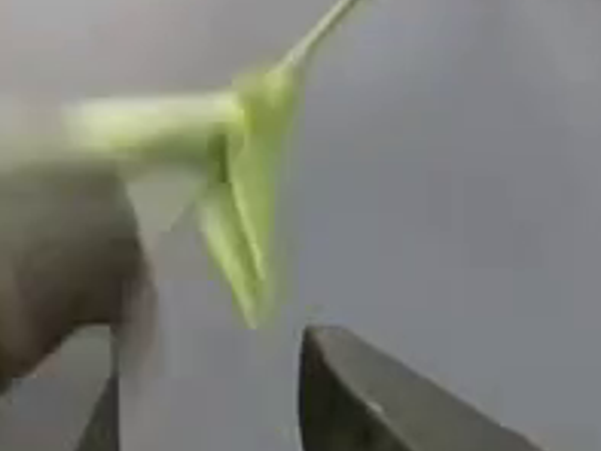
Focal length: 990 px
<question>So which is further, point (449, 205) or point (318, 394)?</question>
<answer>point (449, 205)</answer>
<question>How far away does point (379, 330) sit from the point where this was shot?</question>
<answer>16.9 in</answer>
<question>Please determine how far apart point (599, 28) and point (178, 406) are.</question>
<answer>18.0 in</answer>
<question>Point (599, 28) vs point (178, 406), which is nearer the lens?</question>
<answer>point (178, 406)</answer>
<question>nearer the camera? point (367, 330) or point (404, 138)</question>
<answer>point (367, 330)</answer>
<question>Point (367, 330) is how far from point (449, 205)?</question>
<answer>4.1 in</answer>
<question>Distance from point (404, 138) to point (318, 394)?</question>
<answer>16.8 in</answer>
